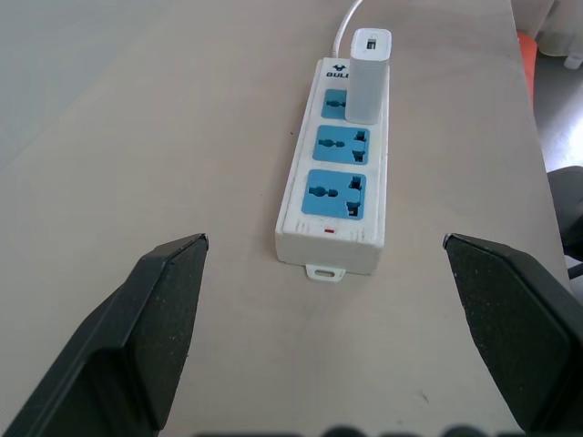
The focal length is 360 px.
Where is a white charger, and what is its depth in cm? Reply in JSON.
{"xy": [371, 45], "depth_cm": 20.1}
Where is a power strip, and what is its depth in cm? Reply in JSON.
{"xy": [331, 220], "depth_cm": 18.4}
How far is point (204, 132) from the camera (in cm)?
28.4
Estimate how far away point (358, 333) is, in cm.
18.5
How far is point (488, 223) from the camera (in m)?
0.222
